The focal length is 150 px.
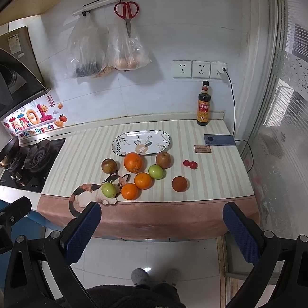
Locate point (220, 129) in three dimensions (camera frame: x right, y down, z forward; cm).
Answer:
(35.7, -13.2, 72.0)

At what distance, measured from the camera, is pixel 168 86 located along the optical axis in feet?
2.194

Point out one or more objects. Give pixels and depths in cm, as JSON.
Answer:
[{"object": "plate", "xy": [141, 143], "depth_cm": 70.7}, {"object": "fruits", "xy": [142, 180], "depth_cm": 52.1}]

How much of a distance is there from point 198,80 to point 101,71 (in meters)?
0.456

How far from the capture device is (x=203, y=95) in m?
0.640

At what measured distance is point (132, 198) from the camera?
0.506 m

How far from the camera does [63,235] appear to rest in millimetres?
67

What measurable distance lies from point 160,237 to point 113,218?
21.8 centimetres

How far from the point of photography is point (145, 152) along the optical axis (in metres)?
0.662

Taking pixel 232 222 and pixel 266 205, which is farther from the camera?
pixel 266 205

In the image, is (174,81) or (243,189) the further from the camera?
(174,81)

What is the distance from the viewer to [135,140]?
723 millimetres

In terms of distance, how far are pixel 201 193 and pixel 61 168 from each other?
702 millimetres

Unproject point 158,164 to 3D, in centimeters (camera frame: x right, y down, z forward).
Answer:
(1.6, 3.9, 57.7)

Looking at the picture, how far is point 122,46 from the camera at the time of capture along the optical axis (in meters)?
0.439

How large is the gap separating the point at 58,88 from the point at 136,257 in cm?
133.0

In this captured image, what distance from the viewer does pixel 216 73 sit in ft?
1.919
